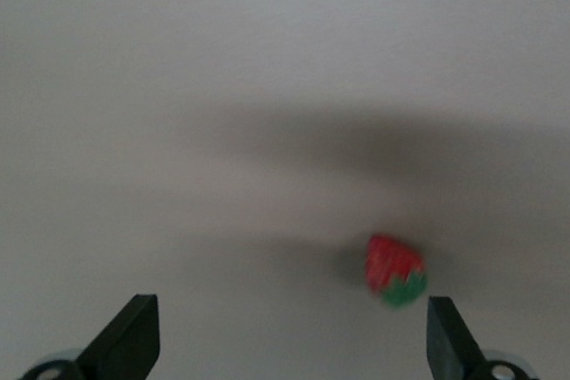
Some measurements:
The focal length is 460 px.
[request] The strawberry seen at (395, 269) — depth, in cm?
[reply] Estimated at 23.7 centimeters.
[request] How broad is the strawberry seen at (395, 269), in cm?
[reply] Probably around 3.1 centimeters.
